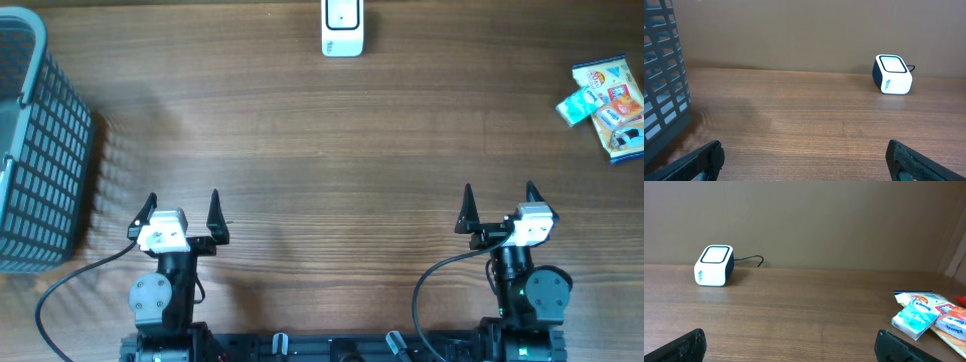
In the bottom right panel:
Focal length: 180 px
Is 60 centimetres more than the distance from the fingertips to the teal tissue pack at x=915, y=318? yes
